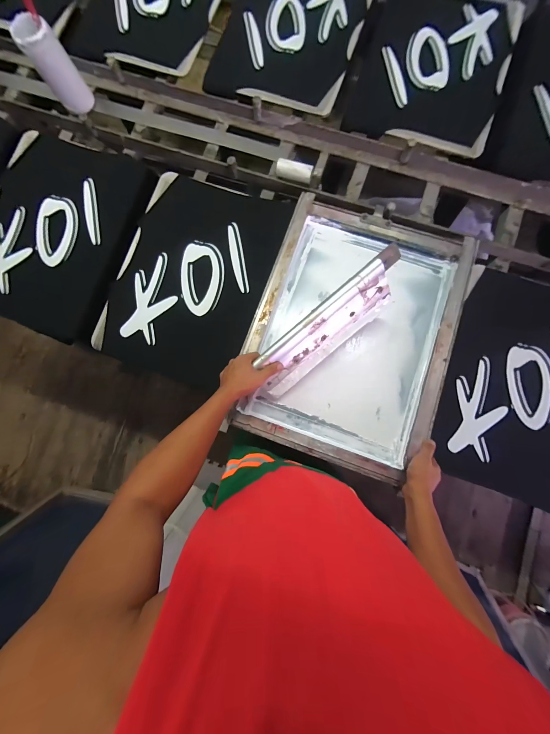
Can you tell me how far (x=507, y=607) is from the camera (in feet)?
3.859

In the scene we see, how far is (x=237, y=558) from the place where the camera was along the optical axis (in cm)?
22.6

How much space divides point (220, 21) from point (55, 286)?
3.262ft

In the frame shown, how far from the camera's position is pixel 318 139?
75.7 centimetres

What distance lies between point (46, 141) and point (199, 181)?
1.598 ft

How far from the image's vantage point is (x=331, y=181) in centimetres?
98.7

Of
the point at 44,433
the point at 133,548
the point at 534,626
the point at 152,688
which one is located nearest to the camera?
the point at 152,688

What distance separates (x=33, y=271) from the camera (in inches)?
28.85

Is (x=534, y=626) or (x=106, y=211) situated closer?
(x=106, y=211)

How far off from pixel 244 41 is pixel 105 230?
2.426 ft

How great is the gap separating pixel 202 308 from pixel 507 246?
874 millimetres

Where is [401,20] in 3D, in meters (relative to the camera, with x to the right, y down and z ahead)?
(0.388, -1.065, 0.775)

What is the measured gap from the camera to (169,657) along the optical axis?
14.9 centimetres

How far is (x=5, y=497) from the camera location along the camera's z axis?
144.1 centimetres

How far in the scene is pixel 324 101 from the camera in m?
0.764

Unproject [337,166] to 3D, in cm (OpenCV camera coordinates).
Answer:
(23.4, -75.3, 95.0)

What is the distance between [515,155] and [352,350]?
777mm

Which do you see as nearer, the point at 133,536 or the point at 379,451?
the point at 133,536

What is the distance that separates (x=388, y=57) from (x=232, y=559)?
4.198 ft

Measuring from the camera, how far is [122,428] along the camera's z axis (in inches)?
57.75

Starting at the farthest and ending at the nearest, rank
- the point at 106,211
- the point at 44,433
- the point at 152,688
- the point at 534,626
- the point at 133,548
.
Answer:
the point at 44,433, the point at 534,626, the point at 106,211, the point at 133,548, the point at 152,688

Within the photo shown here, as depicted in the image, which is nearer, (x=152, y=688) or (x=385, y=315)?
(x=152, y=688)

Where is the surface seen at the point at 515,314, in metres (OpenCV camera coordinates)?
(0.809, -0.175, 0.849)
